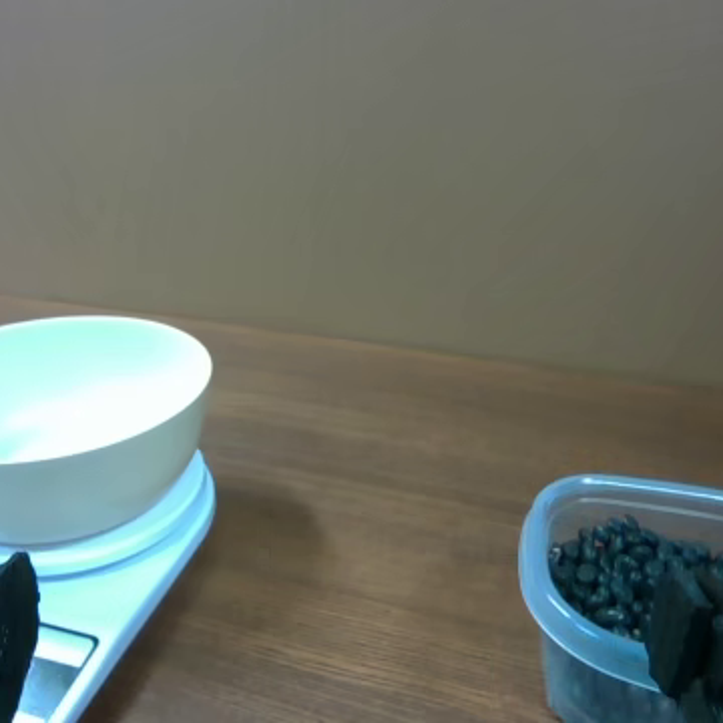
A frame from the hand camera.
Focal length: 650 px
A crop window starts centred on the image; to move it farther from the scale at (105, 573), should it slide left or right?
right

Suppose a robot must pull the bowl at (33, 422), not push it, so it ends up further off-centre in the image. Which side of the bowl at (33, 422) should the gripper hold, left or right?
left

